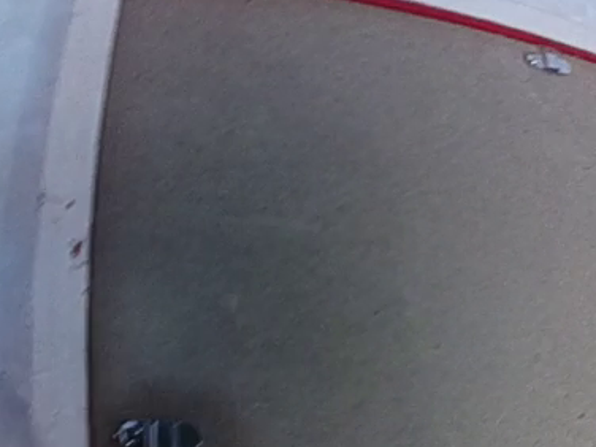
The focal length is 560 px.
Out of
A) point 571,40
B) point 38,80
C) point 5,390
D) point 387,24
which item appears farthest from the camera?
point 571,40

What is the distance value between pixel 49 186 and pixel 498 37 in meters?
0.185

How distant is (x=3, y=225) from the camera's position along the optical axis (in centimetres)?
15.4

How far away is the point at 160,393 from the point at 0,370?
0.158 feet

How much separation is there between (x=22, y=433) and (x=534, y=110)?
8.58 inches

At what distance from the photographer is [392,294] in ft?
0.564

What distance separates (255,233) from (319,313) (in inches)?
1.20

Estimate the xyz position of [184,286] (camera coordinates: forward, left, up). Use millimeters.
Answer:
(160, 33, -18)

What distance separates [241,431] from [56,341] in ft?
0.195

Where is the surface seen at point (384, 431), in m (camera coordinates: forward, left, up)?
(0.158, -0.025, -0.062)

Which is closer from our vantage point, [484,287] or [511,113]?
[484,287]

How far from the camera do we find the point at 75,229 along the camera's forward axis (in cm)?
16.0

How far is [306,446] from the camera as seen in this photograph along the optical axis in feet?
0.500

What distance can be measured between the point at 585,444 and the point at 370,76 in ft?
0.514

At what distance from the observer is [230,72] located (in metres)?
0.183

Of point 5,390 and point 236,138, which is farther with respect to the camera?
point 236,138

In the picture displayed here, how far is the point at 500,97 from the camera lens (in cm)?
21.0

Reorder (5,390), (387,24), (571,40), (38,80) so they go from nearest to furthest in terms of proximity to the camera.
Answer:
(5,390), (38,80), (387,24), (571,40)

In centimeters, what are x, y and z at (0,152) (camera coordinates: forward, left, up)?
(16.0, 9.4, 2.3)

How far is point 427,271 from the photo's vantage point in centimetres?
17.7

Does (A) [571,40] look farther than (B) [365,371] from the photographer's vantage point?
Yes

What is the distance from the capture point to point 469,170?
194 mm

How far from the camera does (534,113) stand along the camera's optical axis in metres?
0.212
